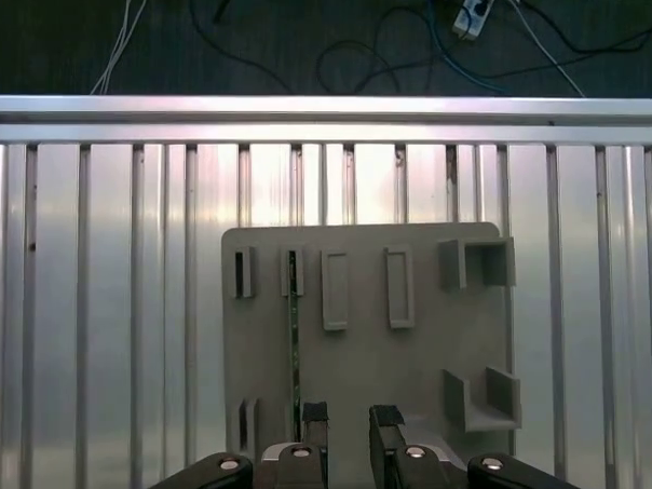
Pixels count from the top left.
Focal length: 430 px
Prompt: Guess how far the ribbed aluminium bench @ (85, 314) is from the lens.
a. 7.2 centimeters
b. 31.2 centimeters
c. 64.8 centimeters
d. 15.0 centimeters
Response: b.

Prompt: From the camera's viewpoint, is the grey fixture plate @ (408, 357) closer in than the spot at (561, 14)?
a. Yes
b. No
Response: a.

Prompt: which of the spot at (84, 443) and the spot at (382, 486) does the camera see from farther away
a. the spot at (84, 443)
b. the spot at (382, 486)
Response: a.

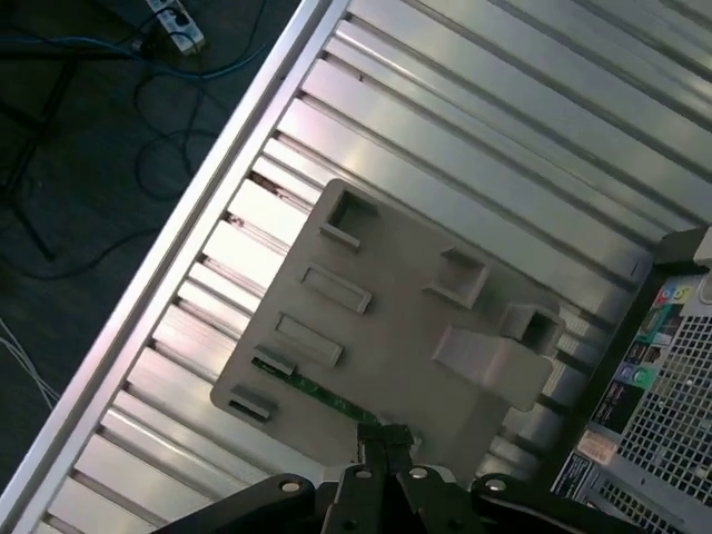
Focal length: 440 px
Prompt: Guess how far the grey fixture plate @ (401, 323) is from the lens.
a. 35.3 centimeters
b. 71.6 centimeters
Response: a.

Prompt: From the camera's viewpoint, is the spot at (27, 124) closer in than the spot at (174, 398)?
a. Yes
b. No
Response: b.

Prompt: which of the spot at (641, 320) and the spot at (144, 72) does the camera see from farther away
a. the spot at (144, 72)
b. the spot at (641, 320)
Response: a.

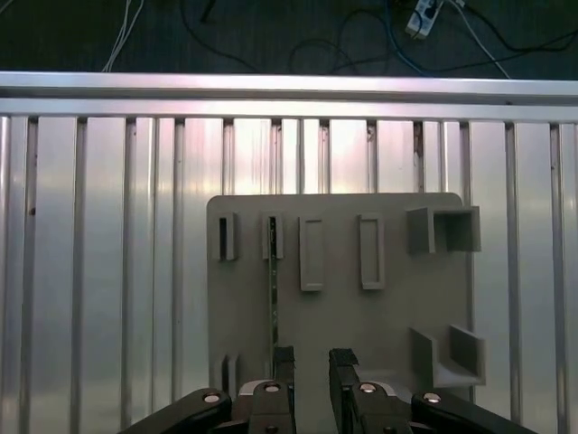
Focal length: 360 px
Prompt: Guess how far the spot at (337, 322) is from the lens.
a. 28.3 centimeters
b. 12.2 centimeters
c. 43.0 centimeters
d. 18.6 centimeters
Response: a.

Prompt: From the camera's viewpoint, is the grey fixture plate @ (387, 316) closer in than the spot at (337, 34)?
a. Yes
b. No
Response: a.

